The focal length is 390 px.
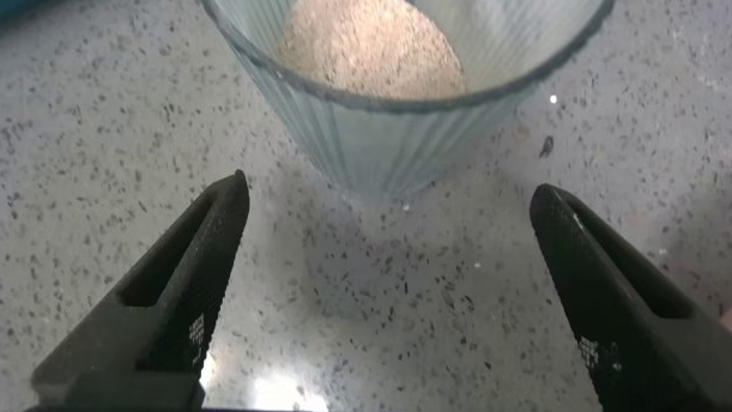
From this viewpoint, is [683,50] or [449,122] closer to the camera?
[449,122]

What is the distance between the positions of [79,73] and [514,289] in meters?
0.222

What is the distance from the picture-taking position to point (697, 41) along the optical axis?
0.625 ft

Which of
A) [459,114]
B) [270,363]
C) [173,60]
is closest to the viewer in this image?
[459,114]

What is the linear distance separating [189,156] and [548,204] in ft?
0.482

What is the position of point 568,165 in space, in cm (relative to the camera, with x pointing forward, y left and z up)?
(17.7, -9.1, 1.8)

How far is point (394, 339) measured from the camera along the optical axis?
0.160 meters

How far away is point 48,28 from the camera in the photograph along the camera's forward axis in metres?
0.184

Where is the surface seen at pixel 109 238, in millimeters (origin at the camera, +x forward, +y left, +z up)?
(165, 112, -14)

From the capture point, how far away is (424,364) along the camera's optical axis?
15.9 centimetres

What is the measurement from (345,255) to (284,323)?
0.038m

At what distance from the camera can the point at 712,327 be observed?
0.239 ft

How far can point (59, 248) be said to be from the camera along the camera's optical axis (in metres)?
0.164

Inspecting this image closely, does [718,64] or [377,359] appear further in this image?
[718,64]

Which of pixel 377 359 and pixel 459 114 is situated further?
pixel 377 359

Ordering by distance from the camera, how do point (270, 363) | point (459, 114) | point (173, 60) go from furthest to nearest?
point (173, 60), point (270, 363), point (459, 114)

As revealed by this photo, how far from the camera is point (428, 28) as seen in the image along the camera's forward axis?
0.495 feet

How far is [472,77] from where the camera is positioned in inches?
5.78

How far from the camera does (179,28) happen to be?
0.186m

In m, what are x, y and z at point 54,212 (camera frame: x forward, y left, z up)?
(0.167, 0.138, -0.003)

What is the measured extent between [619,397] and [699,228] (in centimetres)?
13.6

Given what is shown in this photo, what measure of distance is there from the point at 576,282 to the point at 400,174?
5.4 cm

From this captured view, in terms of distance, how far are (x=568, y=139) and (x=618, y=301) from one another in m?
0.118
